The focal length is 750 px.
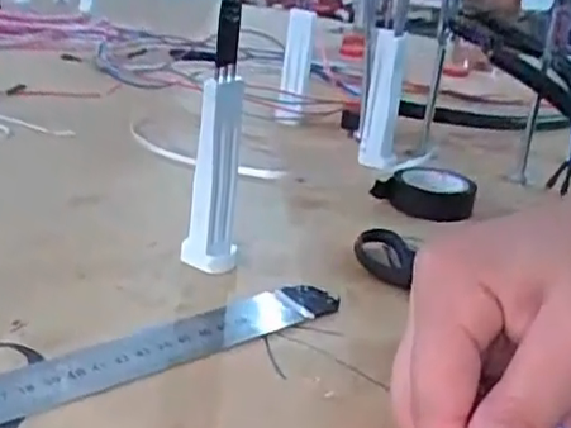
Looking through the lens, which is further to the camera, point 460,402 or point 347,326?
point 347,326

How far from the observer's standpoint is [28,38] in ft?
2.887

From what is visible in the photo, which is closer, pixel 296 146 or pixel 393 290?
pixel 393 290

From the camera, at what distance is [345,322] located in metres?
0.348

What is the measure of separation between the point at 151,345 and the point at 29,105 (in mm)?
366

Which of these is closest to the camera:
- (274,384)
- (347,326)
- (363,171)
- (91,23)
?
(274,384)

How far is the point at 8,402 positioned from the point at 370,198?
0.288m

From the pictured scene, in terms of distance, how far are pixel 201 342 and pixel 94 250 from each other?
0.099m

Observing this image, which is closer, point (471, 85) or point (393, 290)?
point (393, 290)

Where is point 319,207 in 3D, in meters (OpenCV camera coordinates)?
(0.022, -0.004, 0.478)

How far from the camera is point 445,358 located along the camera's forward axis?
232 mm

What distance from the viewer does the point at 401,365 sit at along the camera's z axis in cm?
25.6

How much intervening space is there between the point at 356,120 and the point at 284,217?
218 mm

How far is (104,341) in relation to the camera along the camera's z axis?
307 mm

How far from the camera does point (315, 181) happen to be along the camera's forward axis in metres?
0.528

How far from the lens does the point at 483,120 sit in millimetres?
692

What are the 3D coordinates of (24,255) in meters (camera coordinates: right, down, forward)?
(-0.130, 0.021, 0.372)

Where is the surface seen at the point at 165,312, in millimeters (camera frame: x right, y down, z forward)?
(-54, 44, 334)

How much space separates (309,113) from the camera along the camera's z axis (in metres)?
0.654

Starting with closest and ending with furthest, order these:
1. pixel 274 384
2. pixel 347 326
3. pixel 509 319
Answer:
pixel 509 319 < pixel 274 384 < pixel 347 326

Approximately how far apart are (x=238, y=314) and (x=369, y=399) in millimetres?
73

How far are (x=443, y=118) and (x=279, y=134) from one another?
5.76 inches

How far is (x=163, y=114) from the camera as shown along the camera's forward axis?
2.070 ft
